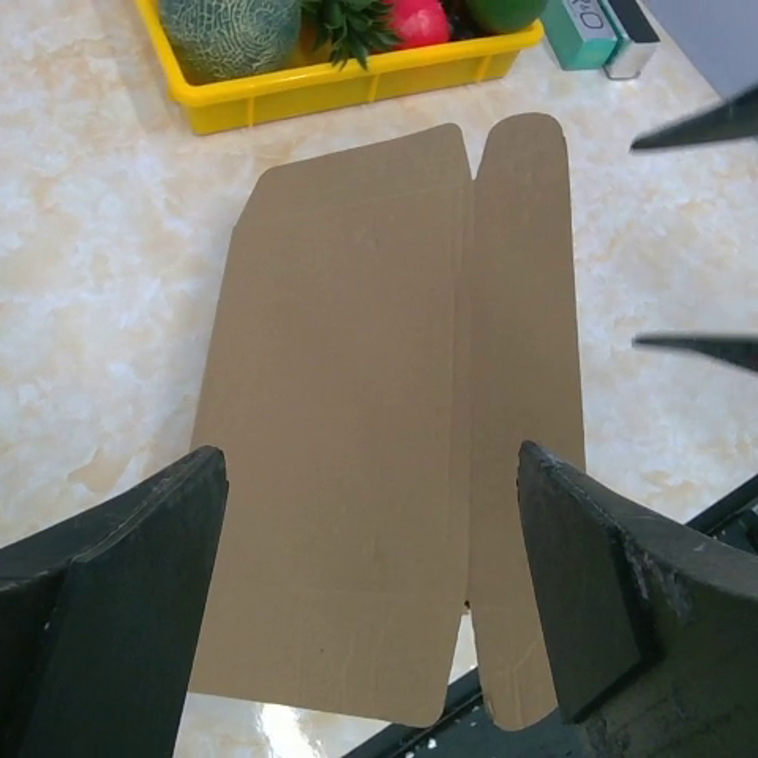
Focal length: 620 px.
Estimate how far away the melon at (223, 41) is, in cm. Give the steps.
Physical size ≈ 10.5 cm
Edges: (171, 41), (297, 41)
Apparent size = 297 − 171 = 126 px
Distance from the camera = focal length × physical size / apparent size = 620 × 10.5 / 126 = 51.7 cm
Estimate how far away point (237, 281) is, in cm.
43.3
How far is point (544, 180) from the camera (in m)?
0.357
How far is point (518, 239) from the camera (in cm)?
34.8
